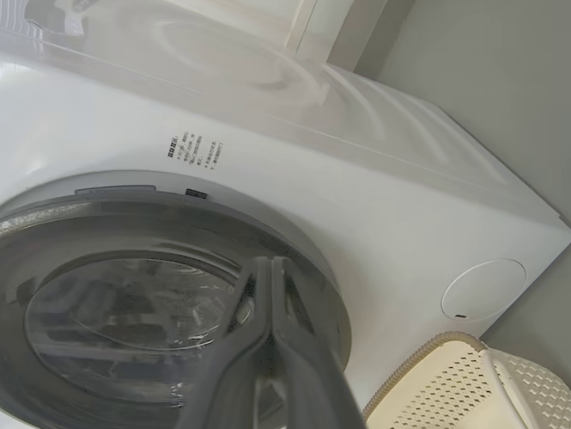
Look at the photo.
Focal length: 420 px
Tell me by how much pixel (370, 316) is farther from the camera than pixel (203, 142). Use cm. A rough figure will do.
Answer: Approximately 15 cm
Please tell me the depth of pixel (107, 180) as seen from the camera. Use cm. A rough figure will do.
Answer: Approximately 40 cm
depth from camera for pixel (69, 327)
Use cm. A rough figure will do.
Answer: Approximately 54 cm
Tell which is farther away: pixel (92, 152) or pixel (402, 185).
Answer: Pixel (402, 185)
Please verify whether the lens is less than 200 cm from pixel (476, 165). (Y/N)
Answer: Y
